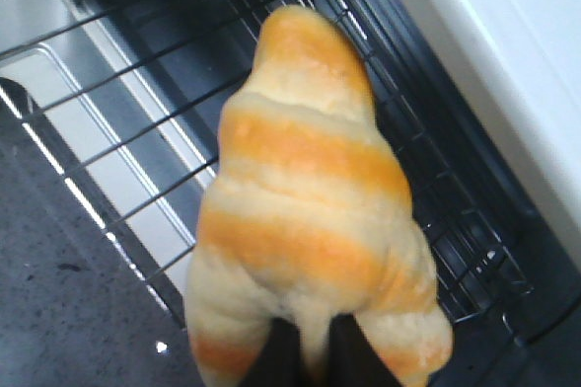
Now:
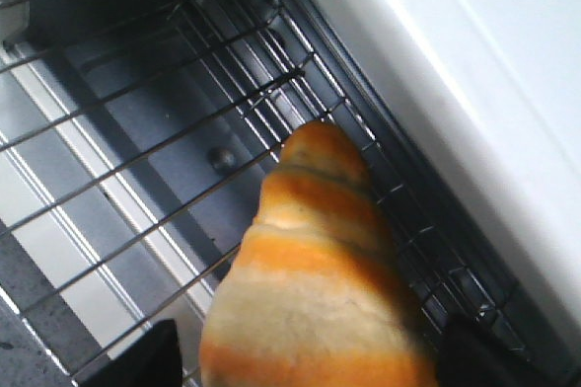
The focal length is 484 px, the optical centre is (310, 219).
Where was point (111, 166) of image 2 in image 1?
[167, 112]
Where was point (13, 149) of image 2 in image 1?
[85, 95]
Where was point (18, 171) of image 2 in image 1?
[89, 114]
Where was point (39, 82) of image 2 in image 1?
[105, 36]
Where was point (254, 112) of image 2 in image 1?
hidden
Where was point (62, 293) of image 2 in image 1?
[127, 220]
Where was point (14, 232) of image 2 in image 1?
[87, 167]
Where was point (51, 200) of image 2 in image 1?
[118, 141]
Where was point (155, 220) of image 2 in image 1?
[203, 161]
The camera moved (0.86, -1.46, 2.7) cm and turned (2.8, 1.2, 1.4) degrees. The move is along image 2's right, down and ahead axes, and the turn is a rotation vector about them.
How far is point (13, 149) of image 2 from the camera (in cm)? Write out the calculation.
Match in image 1: (85, 95)
Lens distortion: small
With the camera's turn undone = (85, 95) rotated by (-2.8, -1.2, -1.4) degrees = (72, 124)
Shift in x = 72 - 13 = 59 px
Pixels from centre = 72 - 310 = -238 px
Depth = (focal length * move right - pixels from centre * move ahead) / shift = (484 * 0.86 - (-238) * 2.7) / 59 = (416.24 - (-642.6)) / 59 = 1058.84 / 59 = 17.9 cm
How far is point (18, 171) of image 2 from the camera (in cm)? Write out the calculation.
Match in image 1: (89, 114)
Lens distortion: small
With the camera's turn undone = (89, 114) rotated by (-2.8, -1.2, -1.4) degrees = (76, 143)
Shift in x = 76 - 18 = 58 px
Pixels from centre = 76 - 310 = -234 px
Depth = (focal length * move right - pixels from centre * move ahead) / shift = (484 * 0.86 - (-234) * 2.7) / 58 = (416.24 - (-631.8)) / 58 = 1048.04 / 58 = 18.1 cm
